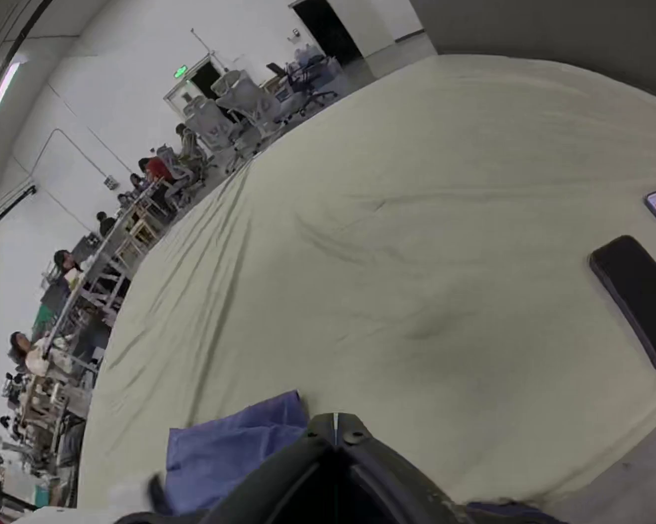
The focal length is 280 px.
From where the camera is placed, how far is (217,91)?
245.4 cm

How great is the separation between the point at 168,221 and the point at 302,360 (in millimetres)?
5494

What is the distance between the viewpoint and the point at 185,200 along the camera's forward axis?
4685 millimetres

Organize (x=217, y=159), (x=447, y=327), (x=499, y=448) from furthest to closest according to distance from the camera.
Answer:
1. (x=217, y=159)
2. (x=447, y=327)
3. (x=499, y=448)

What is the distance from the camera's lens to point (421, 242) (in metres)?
0.379

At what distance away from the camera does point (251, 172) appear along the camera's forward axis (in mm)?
1146

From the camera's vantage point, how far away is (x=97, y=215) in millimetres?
4425

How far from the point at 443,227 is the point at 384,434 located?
27.8 cm

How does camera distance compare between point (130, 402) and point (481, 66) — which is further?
point (481, 66)

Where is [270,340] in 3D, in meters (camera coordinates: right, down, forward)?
(-0.089, 0.120, 0.417)

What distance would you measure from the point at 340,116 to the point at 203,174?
4969 mm

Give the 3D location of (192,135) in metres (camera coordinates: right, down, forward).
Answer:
(-2.625, -2.516, 4.792)

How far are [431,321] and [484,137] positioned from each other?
391mm

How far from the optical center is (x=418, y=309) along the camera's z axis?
1.031ft

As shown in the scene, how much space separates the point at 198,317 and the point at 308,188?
0.406 metres

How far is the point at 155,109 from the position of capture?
17.785 feet

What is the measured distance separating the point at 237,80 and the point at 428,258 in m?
2.912

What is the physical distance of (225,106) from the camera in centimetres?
262.8

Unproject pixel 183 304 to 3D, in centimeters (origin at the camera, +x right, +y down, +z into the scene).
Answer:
(-38.9, 10.6, 68.8)

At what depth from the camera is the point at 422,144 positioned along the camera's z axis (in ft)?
1.797

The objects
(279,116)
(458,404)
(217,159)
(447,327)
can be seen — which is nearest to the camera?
(458,404)

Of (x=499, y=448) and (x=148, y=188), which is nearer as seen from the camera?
(x=499, y=448)

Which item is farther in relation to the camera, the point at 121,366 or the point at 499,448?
the point at 121,366
